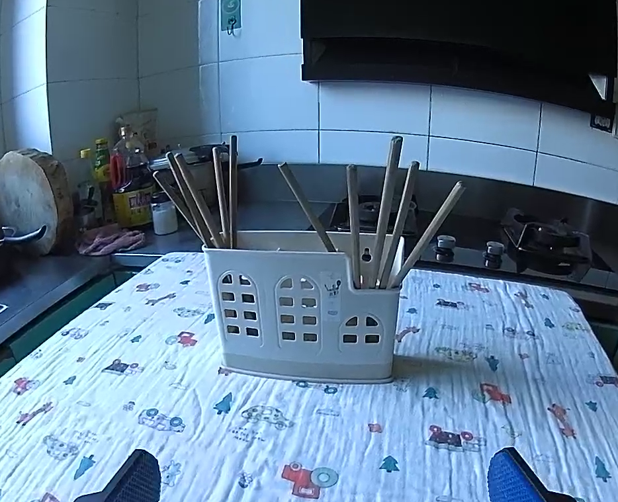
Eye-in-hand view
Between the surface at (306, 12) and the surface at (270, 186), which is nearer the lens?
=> surface at (306, 12)
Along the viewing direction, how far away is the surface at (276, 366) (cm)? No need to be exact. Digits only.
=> 42
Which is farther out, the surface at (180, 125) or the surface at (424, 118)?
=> surface at (180, 125)
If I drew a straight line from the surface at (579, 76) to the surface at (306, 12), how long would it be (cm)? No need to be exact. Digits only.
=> 78
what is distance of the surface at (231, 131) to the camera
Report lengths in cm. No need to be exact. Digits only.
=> 130
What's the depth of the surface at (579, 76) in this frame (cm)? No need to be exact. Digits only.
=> 90
